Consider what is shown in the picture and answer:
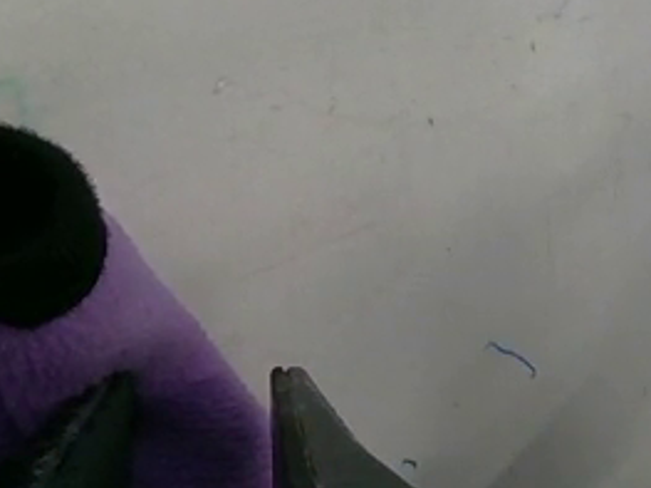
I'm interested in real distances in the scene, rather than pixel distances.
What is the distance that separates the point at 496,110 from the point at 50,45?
0.403 feet

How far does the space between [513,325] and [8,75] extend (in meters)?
0.149

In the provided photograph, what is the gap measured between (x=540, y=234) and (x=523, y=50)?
0.047m

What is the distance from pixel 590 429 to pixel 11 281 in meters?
0.195

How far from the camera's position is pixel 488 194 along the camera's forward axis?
0.238 metres

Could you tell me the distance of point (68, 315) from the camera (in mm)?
136

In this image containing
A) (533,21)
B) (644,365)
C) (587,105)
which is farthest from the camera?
(644,365)

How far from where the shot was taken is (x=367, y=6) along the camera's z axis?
203 mm

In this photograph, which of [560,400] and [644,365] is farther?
[644,365]

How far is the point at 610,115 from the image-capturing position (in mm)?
279

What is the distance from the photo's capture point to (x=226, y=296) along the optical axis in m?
0.179

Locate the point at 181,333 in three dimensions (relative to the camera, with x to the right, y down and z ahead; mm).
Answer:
(-23, 14, 150)

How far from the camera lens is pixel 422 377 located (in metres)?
0.222

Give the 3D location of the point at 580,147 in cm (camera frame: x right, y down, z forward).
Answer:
(6.9, -2.6, 26.8)

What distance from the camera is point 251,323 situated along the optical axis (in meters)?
0.184

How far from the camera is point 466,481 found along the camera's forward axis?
0.237m

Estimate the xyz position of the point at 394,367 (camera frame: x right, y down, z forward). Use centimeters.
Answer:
(1.5, 2.7, 21.5)

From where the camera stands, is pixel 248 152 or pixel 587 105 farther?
pixel 587 105

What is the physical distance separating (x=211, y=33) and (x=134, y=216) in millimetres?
37

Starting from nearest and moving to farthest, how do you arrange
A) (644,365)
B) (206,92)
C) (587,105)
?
(206,92), (587,105), (644,365)

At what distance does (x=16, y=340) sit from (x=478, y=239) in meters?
0.131

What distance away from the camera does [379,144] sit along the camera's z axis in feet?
0.683

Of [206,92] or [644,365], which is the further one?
[644,365]
